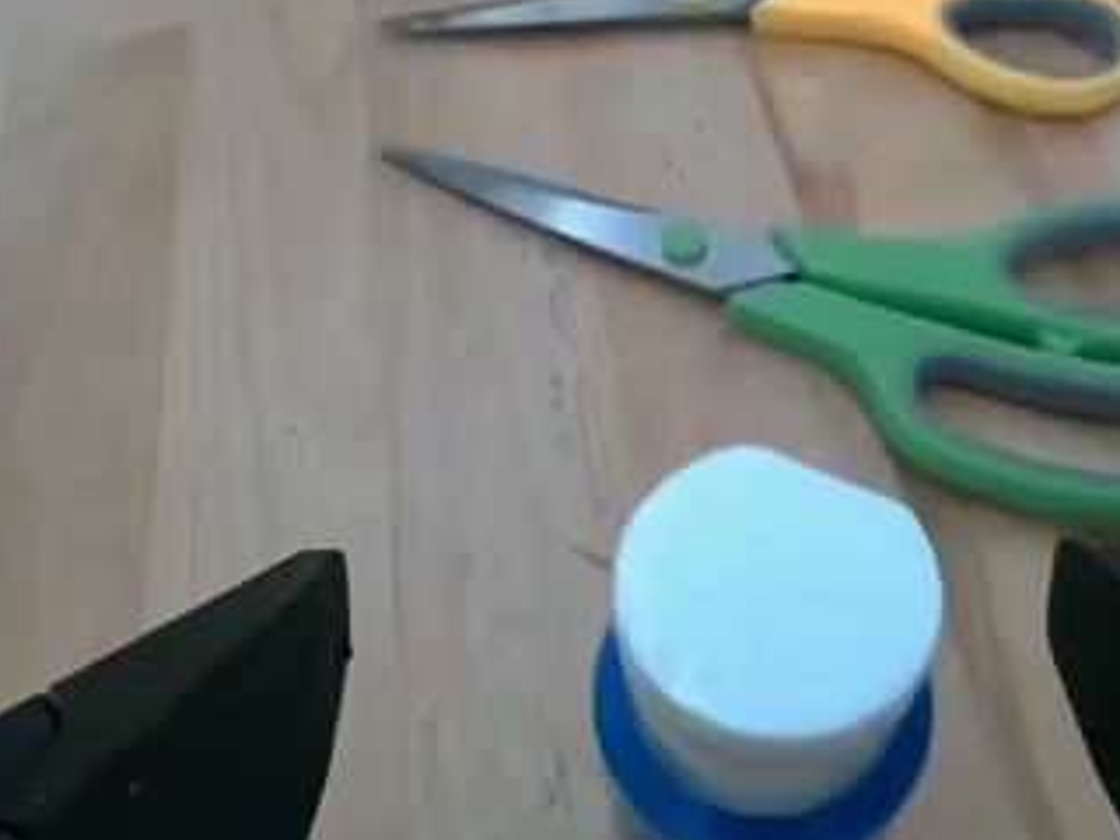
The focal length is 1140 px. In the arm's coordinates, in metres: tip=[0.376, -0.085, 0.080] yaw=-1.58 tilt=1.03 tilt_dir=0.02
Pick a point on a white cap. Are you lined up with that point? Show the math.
White cap: at (771, 666)
Where the gripper would land if it went straight down: (691, 581)
Gap right in the image ≈ 0.005 m
Gap up in the image ≈ -0.015 m
Image right, in the arm's axes = (cos(yaw), sin(yaw)) = (cos(-1.58), sin(-1.58)) = (-0.009, -1.000)
Image up, in the arm's axes = (-sin(yaw), cos(yaw)) = (1.000, -0.009)
Move = gap right * image right + gap up * image up = 0.005 * (-0.009, -1.000) + (-0.015) * (1.000, -0.009) = (-0.015, -0.005) m
New position = tip + move = (0.376, -0.085) + (-0.015, -0.005) = (0.361, -0.090) m
Distance to move = sqrt((-0.015)^2 + (-0.005)^2) = 0.016 m
Lined up (within 0.02 m)? 0.016 < 0.02, so yes
